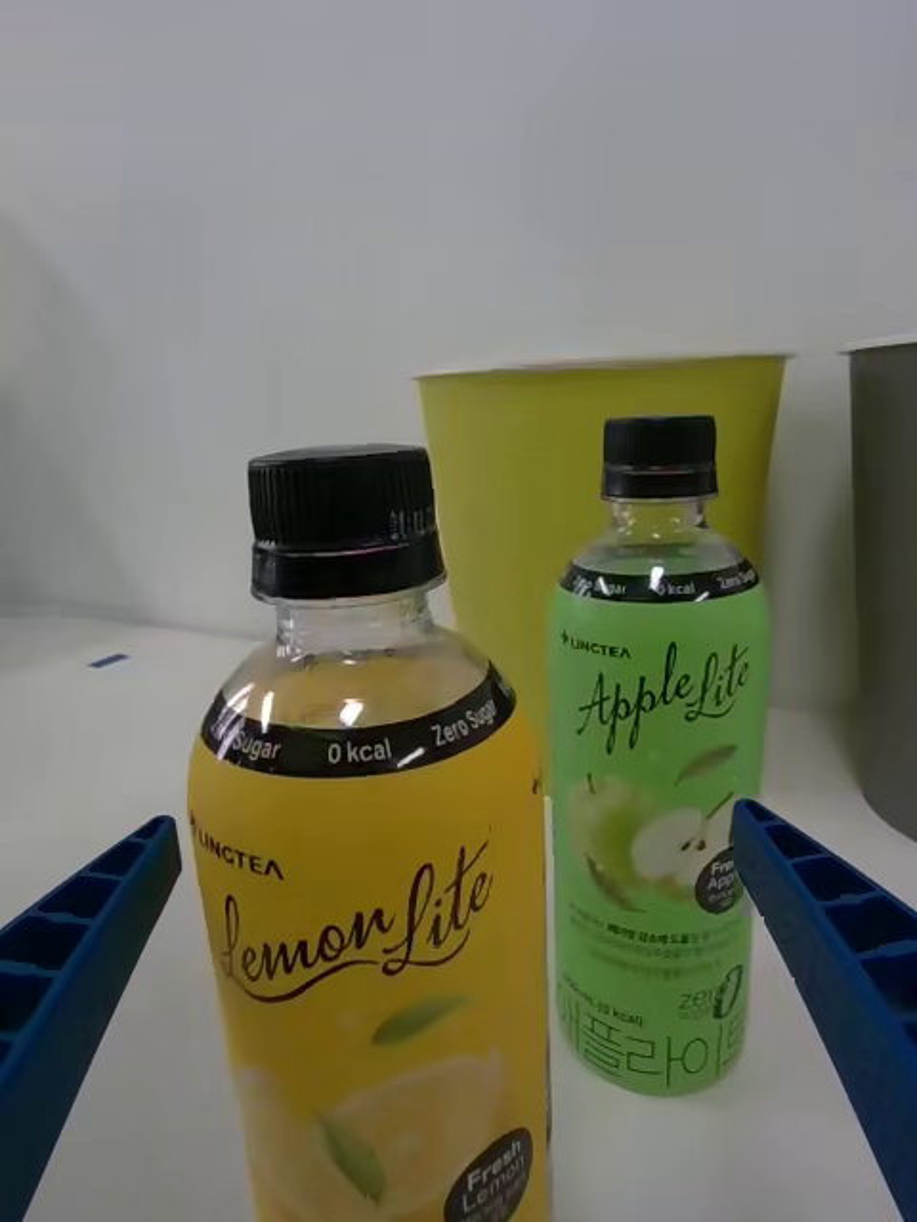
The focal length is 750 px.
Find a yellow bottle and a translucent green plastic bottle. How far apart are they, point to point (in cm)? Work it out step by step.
Yellow bottle: at (367, 829), depth ≈ 10.7 cm
Translucent green plastic bottle: at (660, 655), depth ≈ 19.2 cm
Offset in the image plane ≈ 6.8 cm
Depth offset = 19.2 − 10.7 = 8.5 cm
Total distance = √(offset in the image plane² + depth offset²) = √(6.8² + 8.5²) = 10.9 cm
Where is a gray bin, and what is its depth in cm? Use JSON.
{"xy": [883, 388], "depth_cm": 31.6}
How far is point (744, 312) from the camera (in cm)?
44.9
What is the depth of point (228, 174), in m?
0.576
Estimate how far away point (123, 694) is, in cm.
61.2
